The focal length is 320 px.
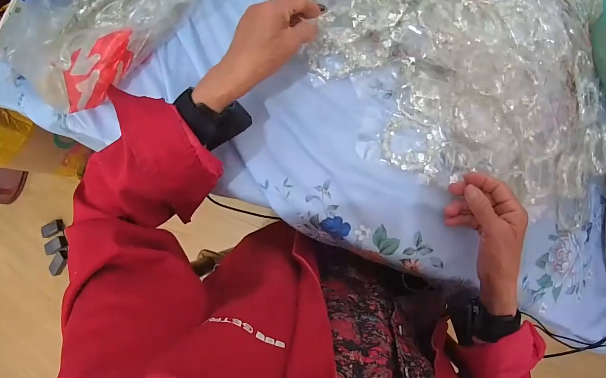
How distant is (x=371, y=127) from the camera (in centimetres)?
36.5

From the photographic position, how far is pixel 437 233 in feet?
1.155

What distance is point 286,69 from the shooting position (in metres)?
0.370

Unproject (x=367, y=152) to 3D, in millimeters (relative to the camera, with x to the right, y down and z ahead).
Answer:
(76, -43, 363)

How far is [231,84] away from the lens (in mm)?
273

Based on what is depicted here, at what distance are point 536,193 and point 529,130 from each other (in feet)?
0.269

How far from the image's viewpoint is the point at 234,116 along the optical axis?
33.2 centimetres

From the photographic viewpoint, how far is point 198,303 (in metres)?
0.210

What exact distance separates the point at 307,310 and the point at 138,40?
1.281ft

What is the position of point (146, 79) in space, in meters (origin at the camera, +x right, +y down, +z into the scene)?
(-0.218, -0.163, 0.389)

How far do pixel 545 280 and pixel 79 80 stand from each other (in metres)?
0.682

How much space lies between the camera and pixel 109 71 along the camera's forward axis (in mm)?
336

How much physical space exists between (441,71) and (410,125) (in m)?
0.084

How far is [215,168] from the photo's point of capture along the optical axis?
0.294 metres

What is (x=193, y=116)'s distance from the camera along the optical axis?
0.267 metres

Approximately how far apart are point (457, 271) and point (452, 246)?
0.032 m

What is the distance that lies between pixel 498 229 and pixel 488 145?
0.112 m

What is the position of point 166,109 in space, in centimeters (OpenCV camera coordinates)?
(-12.1, -7.5, 26.0)
